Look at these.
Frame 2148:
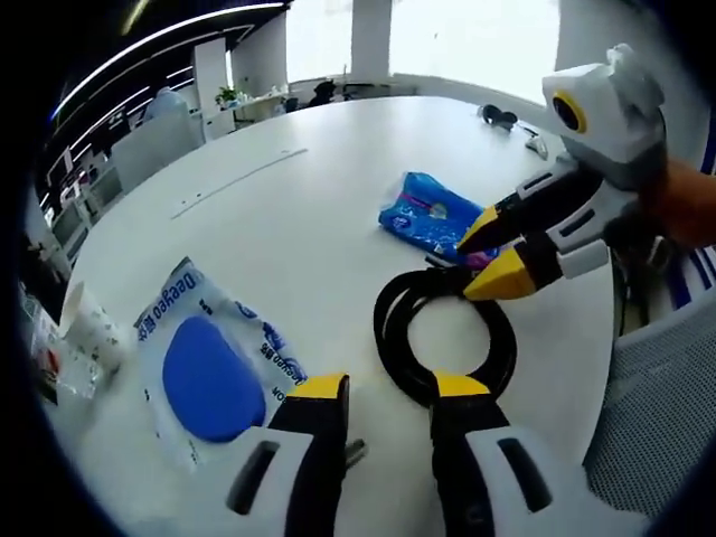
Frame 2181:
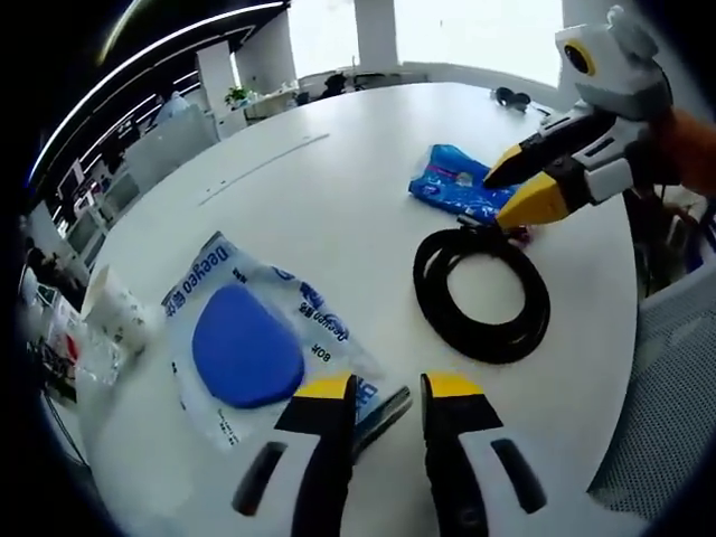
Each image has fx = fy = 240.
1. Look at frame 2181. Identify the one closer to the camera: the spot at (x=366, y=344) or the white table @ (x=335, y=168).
Looks like the spot at (x=366, y=344).
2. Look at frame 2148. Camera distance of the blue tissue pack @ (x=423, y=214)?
Close to 23.7 centimetres.
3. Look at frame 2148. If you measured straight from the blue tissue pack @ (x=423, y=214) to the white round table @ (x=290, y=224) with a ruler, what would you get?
Approximately 14.6 centimetres.
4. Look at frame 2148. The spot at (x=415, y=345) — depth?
15.9 centimetres from the camera.
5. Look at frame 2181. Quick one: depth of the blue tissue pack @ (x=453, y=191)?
Around 22.7 centimetres.
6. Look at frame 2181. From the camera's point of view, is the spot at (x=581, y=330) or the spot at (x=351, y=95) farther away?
That would be the spot at (x=351, y=95).
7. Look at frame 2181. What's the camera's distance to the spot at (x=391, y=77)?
173.9 centimetres or so.
